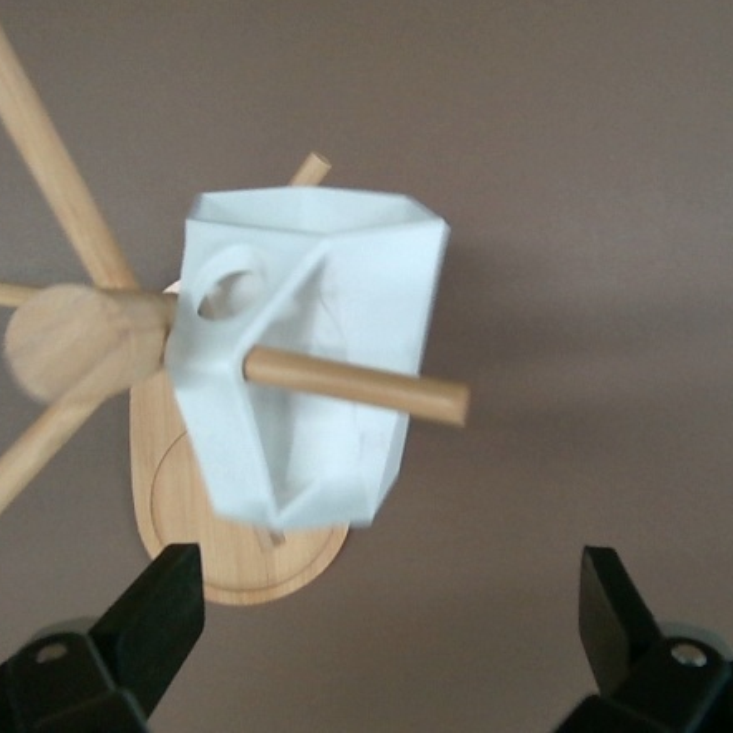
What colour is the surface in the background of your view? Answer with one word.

Brown

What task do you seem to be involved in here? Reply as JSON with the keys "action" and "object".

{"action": "hanging on or removing from a rack", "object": "white mug"}

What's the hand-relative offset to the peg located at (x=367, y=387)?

0.005 m left, 0.052 m up and 0.006 m back to get there.

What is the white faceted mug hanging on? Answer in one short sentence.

The white mug is hanging on a peg of the wooden rack.

